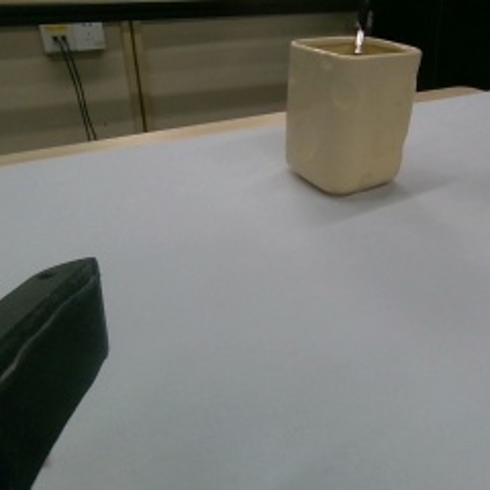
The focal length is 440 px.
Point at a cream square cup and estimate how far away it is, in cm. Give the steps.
Position in the image: (350, 88)
Endpoints: (347, 192), (355, 55)
Apparent size = sqrt((355 - 347)**2 + (192 - 55)**2) = 137 px
Real size ~ 10.2 cm
Depth = focal length * real size / apparent size = 440 * 10.2 / 137 = 32.8 cm
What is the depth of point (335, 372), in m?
0.210
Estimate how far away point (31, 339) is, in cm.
6.7
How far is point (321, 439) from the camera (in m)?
0.180
